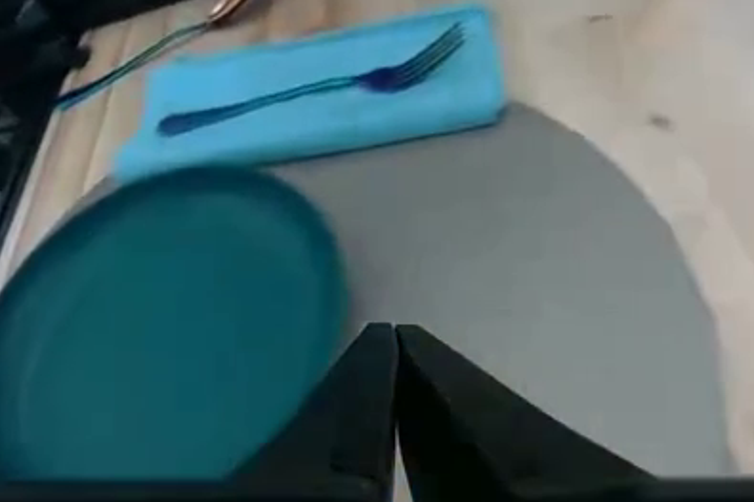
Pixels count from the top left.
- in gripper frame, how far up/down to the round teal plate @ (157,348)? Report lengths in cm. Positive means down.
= 10.3
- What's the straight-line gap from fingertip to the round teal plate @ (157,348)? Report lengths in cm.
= 22.5
